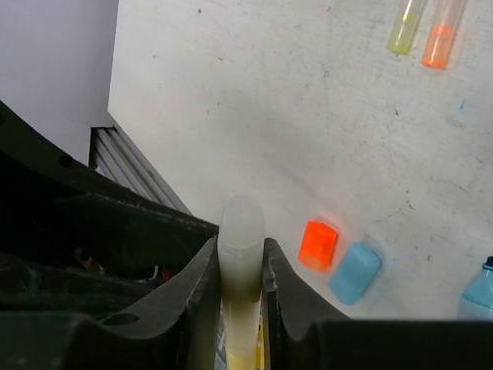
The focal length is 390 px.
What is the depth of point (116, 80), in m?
0.62
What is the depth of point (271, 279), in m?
0.10
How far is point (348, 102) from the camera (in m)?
0.27
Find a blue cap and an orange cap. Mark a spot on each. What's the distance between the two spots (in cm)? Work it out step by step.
Blue cap: at (355, 272), depth ~ 25.1 cm
Orange cap: at (318, 244), depth ~ 28.2 cm
Difference across the image ~ 2.4 cm
Depth difference = 28.2 - 25.1 = 3.1 cm
Total distance = sqrt(difference across the image**2 + depth difference**2) = sqrt(2.4**2 + 3.1**2) = 3.9 cm
